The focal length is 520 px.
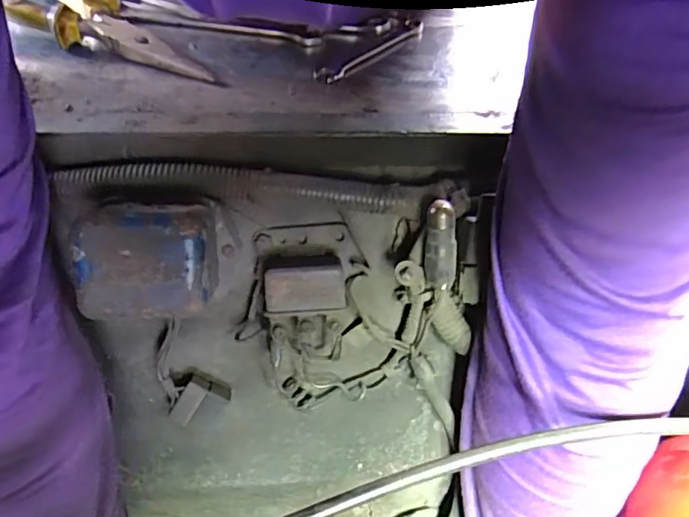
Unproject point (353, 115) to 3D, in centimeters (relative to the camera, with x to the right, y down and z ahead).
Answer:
(0.6, -9.0, 32.7)

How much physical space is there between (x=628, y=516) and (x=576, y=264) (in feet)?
0.527

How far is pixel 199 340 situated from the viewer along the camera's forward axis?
13.45 inches

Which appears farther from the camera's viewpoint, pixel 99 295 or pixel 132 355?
pixel 132 355

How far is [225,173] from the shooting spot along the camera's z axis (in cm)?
30.4

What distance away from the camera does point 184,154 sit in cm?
30.8

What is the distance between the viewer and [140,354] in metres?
0.337

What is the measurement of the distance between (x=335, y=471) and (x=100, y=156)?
254 mm

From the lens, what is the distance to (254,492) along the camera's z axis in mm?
363

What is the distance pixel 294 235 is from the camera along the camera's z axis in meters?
0.331

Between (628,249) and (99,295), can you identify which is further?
(99,295)

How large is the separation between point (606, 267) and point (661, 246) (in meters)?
0.021

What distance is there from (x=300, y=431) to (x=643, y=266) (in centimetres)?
24.1

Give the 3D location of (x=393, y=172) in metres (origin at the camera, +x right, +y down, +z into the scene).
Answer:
(0.031, -0.055, 0.330)

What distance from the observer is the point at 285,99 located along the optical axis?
335mm

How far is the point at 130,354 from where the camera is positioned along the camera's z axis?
1.102ft

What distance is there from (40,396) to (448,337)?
0.230 metres

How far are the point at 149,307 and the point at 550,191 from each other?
19.4cm

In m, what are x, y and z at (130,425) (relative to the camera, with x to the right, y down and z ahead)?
(-0.142, 0.111, 0.344)

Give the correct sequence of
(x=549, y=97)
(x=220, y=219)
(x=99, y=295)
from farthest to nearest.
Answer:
(x=220, y=219) → (x=99, y=295) → (x=549, y=97)

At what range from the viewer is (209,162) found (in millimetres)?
309

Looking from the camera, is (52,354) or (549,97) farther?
(52,354)

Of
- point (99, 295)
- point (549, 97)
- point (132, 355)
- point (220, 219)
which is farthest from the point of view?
point (132, 355)
